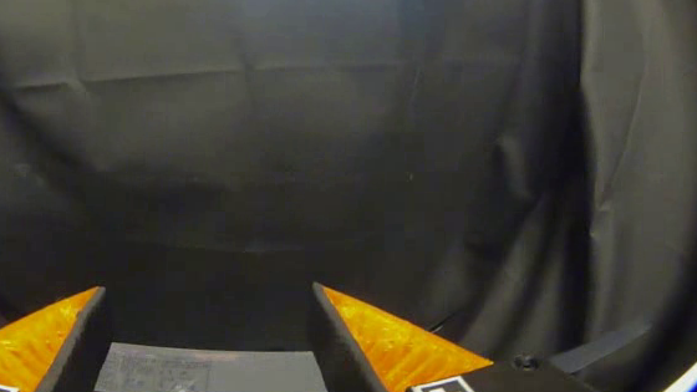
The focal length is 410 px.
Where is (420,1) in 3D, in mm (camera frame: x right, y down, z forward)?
(153, -382, 651)

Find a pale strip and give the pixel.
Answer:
(672, 391)

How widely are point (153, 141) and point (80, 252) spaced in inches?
13.65

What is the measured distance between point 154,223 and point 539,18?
3.110 ft

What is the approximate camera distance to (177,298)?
32.83 inches

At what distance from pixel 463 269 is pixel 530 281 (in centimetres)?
22.2

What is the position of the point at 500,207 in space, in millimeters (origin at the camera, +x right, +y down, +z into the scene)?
(402, 45, 1012)

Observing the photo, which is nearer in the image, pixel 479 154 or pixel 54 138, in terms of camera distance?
pixel 54 138

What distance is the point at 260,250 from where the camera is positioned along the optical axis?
81.7 centimetres

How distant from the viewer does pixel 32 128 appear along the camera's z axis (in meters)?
0.585

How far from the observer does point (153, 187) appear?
27.54 inches

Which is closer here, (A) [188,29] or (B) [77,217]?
(A) [188,29]

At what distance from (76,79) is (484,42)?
79.0 centimetres

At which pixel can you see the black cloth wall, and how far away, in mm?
(205, 147), 690 mm

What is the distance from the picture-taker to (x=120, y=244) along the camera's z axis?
74.1 cm

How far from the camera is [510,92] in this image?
2.723 ft

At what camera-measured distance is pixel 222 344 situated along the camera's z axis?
0.943 m

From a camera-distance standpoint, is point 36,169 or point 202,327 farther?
point 202,327

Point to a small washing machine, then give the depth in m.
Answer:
(212, 390), 0.297 m

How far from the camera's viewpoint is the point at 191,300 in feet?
2.772
